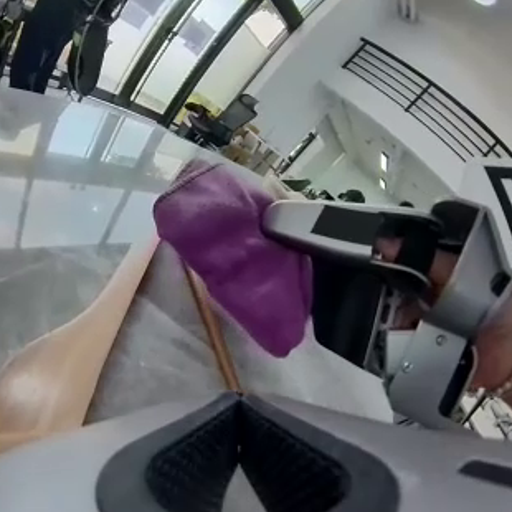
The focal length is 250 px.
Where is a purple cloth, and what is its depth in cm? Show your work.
Position in the image: (208, 217)
Opposite edges: (178, 173), (306, 321)
Span in the image = sqrt((306 - 178)**2 + (321 - 173)**2) = 196 px
Real span ~ 13.0 cm
Depth = focal length * real span / span in the image = 250 * 13.0 / 196 = 16.6 cm
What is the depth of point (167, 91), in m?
3.116
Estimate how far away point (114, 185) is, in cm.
25.2
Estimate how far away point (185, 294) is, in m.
0.209
